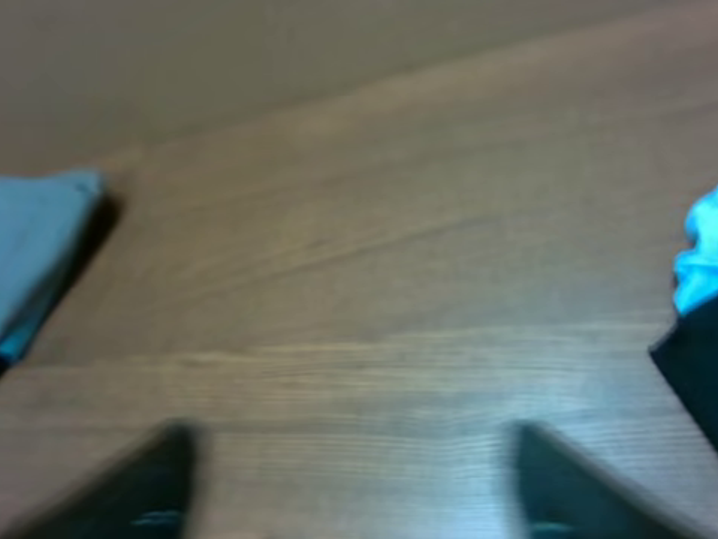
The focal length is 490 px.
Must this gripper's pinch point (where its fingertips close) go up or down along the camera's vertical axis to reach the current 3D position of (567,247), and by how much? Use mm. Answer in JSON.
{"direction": "up", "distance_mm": 53}

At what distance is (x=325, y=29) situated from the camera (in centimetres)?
58.5

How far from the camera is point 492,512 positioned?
33.8 cm

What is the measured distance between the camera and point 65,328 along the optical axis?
596mm

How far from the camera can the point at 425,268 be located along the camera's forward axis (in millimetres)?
462

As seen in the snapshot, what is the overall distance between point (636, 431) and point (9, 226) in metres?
0.721

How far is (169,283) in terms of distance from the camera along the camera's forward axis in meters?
0.573

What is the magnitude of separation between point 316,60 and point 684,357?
518mm

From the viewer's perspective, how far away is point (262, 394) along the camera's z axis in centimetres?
45.1

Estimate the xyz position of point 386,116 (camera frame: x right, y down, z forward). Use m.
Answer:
(0.034, -0.189, 0.597)

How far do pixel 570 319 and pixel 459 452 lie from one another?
137 millimetres

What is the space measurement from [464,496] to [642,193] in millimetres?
297

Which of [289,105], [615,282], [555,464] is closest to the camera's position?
[555,464]

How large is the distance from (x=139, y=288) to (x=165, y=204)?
13.3 cm

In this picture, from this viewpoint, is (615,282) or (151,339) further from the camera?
(151,339)

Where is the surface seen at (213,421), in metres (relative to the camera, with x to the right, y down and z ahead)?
(-0.137, 0.143, 0.454)

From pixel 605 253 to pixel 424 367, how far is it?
179 mm

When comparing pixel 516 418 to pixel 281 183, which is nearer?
pixel 516 418

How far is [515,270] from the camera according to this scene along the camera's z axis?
429 millimetres

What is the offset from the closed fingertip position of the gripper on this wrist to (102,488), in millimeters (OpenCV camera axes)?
(-33, -5, -31)

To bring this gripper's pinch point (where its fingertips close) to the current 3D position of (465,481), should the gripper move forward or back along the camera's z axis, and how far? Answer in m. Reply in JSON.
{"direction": "forward", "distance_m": 0.259}

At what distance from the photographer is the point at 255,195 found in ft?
1.983

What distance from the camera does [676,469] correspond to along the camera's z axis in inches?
12.41

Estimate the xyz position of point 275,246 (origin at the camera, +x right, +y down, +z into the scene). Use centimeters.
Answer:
(-9.4, -2.6, 54.6)

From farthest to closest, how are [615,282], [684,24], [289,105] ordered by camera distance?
[289,105], [684,24], [615,282]

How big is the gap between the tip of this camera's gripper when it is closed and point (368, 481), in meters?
0.312

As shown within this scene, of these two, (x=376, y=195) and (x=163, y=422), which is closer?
(x=163, y=422)
